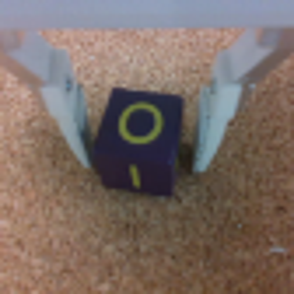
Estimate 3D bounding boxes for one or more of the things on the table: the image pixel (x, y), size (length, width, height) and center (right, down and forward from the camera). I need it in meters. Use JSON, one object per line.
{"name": "dark purple cube", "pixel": [138, 138], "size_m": [0.037, 0.034, 0.035], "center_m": [-0.002, -0.001, 0.172]}

